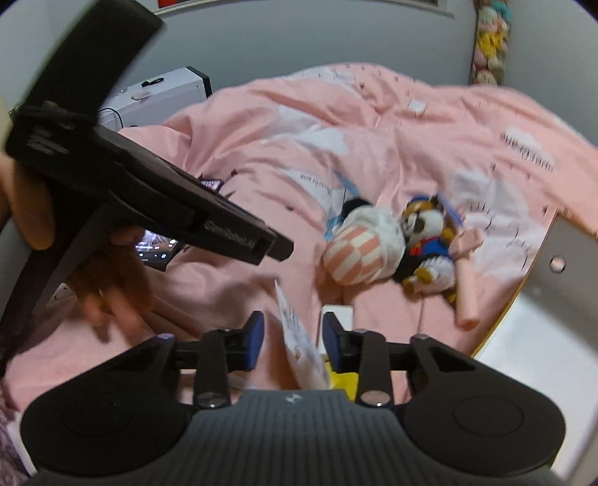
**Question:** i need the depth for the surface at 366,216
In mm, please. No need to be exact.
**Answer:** 292 mm or so.

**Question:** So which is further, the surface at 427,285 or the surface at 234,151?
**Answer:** The surface at 234,151 lies farther out.

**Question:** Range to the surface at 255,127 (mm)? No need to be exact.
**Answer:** Roughly 355 mm from the viewpoint.

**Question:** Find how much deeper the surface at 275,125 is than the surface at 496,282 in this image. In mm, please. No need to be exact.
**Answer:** Close to 79 mm.

